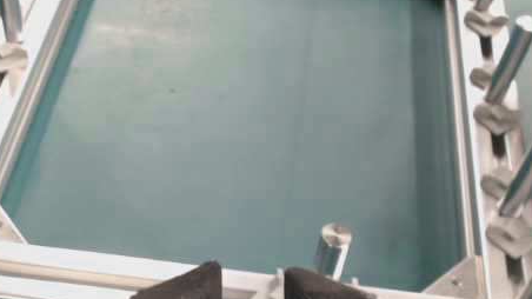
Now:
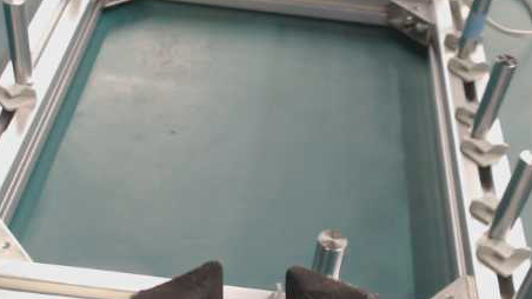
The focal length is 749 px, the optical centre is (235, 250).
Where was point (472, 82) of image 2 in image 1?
[489, 38]
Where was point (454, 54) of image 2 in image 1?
[472, 6]
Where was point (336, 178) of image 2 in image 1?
[342, 142]
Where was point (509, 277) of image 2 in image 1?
[518, 259]
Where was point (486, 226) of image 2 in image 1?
[497, 202]
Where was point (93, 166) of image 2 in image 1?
[89, 130]
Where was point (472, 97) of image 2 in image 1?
[488, 53]
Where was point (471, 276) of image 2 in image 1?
[479, 256]
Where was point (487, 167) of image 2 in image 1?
[501, 136]
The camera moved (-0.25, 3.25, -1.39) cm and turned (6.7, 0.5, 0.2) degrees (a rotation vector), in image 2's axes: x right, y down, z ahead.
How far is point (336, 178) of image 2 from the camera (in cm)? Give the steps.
Same point in image 1: (342, 142)
Lens distortion: small
With the camera's turn undone = (342, 142) rotated by (-6.7, -0.5, -0.2) degrees = (334, 230)
Disparity in y = 230 - 178 = 52 px
Pixels from centre = 230 - 250 = -20 px
Depth = (focal length * move down - pixels from centre * move ahead) / disparity = (749 * 3.25 - (-20) * (-1.39)) / 52 = (2434.25 - 27.8) / 52 = 2406.45 / 52 = 46.3 cm
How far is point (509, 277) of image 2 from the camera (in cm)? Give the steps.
Same point in image 1: (518, 259)
Lens distortion: small
With the camera's turn undone = (518, 259) rotated by (-6.7, -0.5, -0.2) degrees = (513, 346)
Disparity in y = 346 - 277 = 69 px
Pixels from centre = 346 - 250 = 96 px
Depth = (focal length * move down - pixels from centre * move ahead) / disparity = (749 * 3.25 - 96 * (-1.39)) / 69 = (2434.25 - (-133.44)) / 69 = 2567.69 / 69 = 37.2 cm
